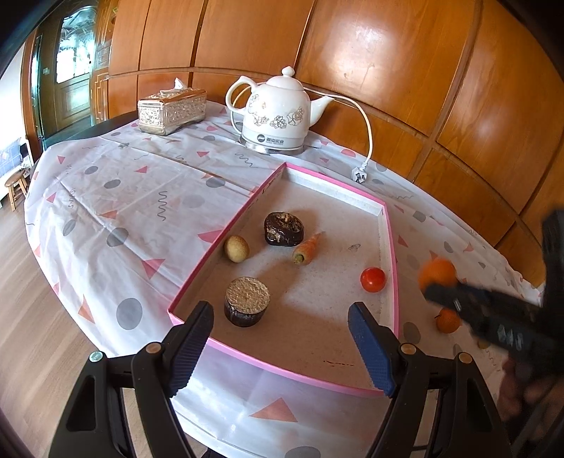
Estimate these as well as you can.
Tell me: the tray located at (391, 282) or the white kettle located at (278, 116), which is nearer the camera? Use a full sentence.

Comparing the tray located at (391, 282) with the white kettle located at (278, 116), the nearer to the camera is the tray.

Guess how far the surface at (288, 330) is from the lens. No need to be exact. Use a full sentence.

Judging by eye, the surface at (288, 330) is 179 millimeters from the camera.

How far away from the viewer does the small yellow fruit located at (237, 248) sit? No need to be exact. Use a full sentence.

The small yellow fruit located at (237, 248) is at a depth of 202 millimeters.

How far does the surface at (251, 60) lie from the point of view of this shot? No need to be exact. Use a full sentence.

Seen from the camera, the surface at (251, 60) lies at a depth of 440 millimeters.

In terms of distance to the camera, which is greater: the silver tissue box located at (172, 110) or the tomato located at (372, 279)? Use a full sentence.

Between the silver tissue box located at (172, 110) and the tomato located at (372, 279), the more distant from the lens is the silver tissue box.

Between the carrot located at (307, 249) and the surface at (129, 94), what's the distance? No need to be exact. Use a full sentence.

The straight-line distance between the carrot located at (307, 249) and the surface at (129, 94) is 1128 millimeters.

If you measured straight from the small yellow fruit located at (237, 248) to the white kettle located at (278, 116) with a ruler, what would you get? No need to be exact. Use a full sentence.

The estimated distance from the white kettle located at (278, 116) to the small yellow fruit located at (237, 248) is 308 millimeters.

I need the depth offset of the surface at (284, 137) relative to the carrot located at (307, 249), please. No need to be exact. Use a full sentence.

Seen from the camera, the surface at (284, 137) lies further off than the carrot located at (307, 249) by about 182 millimeters.

